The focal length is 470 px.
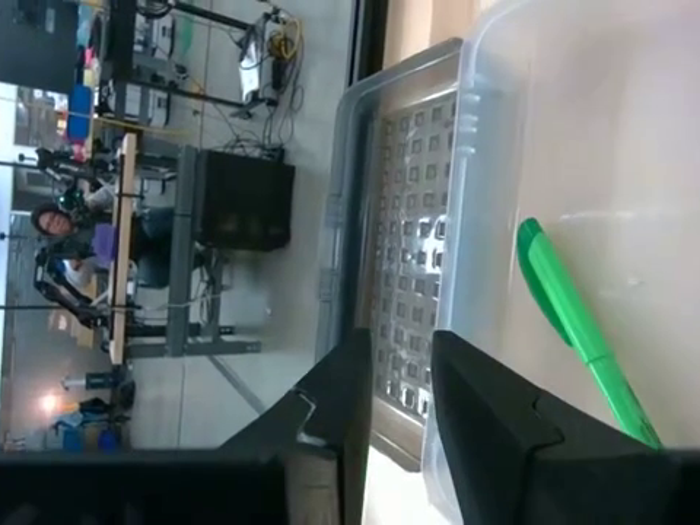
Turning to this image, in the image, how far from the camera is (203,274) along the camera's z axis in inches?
112.57

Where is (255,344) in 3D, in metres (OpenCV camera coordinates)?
(-0.554, 0.487, 2.798)

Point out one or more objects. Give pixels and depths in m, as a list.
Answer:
- green pen (573,328): 0.183 m

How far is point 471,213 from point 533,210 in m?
0.03

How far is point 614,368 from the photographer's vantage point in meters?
0.17

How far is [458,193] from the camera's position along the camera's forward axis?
0.21 metres

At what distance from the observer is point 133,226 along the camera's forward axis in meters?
2.45

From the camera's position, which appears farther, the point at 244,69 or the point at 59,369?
the point at 59,369

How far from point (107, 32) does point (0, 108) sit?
198.7 cm

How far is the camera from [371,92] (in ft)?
1.04

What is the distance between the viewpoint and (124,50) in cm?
241.4

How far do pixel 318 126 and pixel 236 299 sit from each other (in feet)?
4.40

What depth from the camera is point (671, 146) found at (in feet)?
0.54

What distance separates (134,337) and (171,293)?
1.420ft

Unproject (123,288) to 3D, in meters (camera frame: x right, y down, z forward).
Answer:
(-1.132, 0.128, 2.372)

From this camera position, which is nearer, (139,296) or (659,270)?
(659,270)

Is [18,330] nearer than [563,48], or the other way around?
[563,48]

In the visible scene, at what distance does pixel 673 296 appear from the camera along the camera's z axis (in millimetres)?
161
